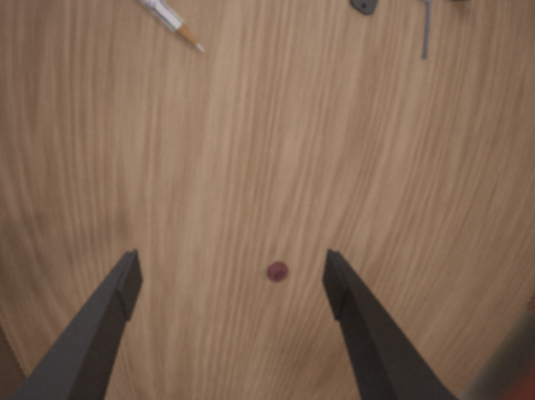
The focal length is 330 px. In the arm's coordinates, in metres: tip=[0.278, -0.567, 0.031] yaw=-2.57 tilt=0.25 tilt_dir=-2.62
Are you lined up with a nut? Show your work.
Nut: pixel (278, 274)
Spot straight below the gripper: (189, 159)
Gap right in the picture ≈ 0.068 m
Gap up in the picture ≈ -0.109 m
Picture right, in the arm's axes = (cos(yaw), sin(yaw)) = (cos(-2.57), sin(-2.57)) = (-0.841, -0.541)
Picture up, in the arm's axes = (-sin(yaw), cos(yaw)) = (0.541, -0.841)
Move = gap right * picture right + gap up * picture up = 0.068 * (-0.841, -0.541) + (-0.109) * (0.541, -0.841) = (-0.116, 0.055) m
Target = tip + move = (0.278, -0.567) + (-0.116, 0.055) = (0.162, -0.512) m
Distance to move = sqrt((-0.116)^2 + 0.055^2) = 0.128 m
Lined up (within 0.02 m)? 0.128 >= 0.02, so no
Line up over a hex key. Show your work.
Hex key: pixel (426, 23)
Spot straight below the gripper: (189, 159)
Gap right in the picture ≈ 0.190 m
Gap up in the picture ≈ 0.103 m
Picture right, in the arm's axes = (cos(yaw), sin(yaw)) = (cos(-2.57), sin(-2.57)) = (-0.841, -0.541)
Picture up, in the arm's axes = (-sin(yaw), cos(yaw)) = (0.541, -0.841)
Move = gap right * picture right + gap up * picture up = 0.190 * (-0.841, -0.541) + 0.103 * (0.541, -0.841) = (-0.104, -0.189) m
Target = tip + move = (0.278, -0.567) + (-0.104, -0.189) = (0.174, -0.756) m
Distance to move = sqrt((-0.104)^2 + (-0.189)^2) = 0.216 m
Lined up before the move (within 0.02 m)? 0.216 >= 0.02, so no
